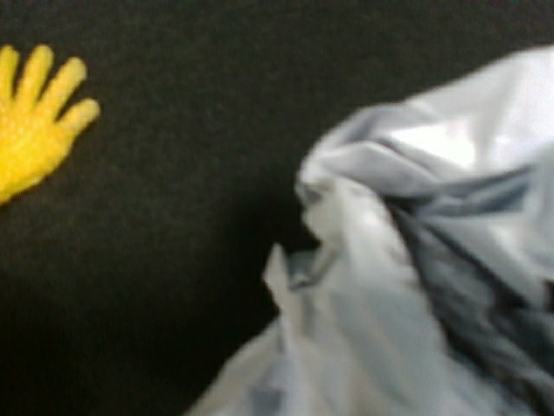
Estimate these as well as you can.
### How far does the camera sit from the spot at [147, 283]? Give it in centimetres.
9.9cm

### camera to the spot at [384, 79] distance pls
Give it in centimetres.
9.9cm

### What distance is the spot at [28, 73] from the camera at? Give it in centimetres.
9.5cm

### For this image, determine the depth of the spot at [15, 298]. Give it in centimetres.
9.9cm

### Estimate how far from the lens the spot at [375, 51] is. Give it in centimetres.
9.9cm

### Could you work out the distance between the spot at [384, 79] and the spot at [15, 298]? Give it in centimetres.
8.0cm

